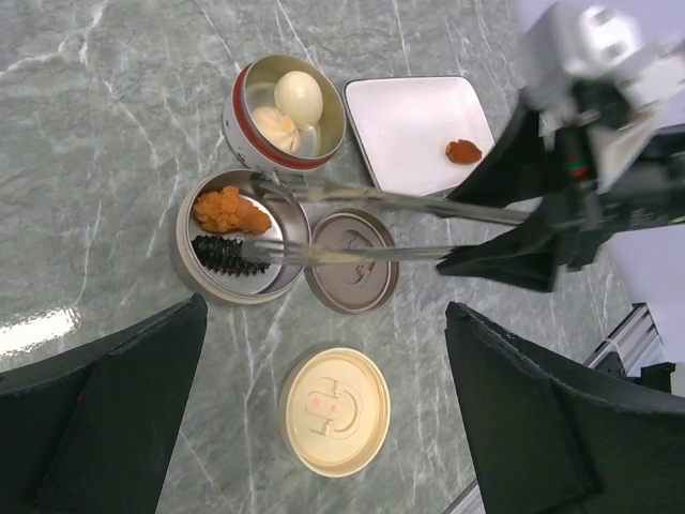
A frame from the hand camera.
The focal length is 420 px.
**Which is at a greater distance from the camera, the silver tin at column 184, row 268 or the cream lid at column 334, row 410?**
The cream lid is further away.

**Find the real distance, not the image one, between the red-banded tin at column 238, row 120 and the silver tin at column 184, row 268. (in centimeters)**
About 14.5 cm, straight-line.

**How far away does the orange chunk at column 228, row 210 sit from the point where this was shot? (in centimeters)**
35.2 cm, roughly.

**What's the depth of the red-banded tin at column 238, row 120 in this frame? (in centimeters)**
About 37.9 cm.

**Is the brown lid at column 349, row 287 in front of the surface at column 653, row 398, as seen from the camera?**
No.

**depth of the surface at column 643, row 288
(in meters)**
Estimated at 0.833 m.

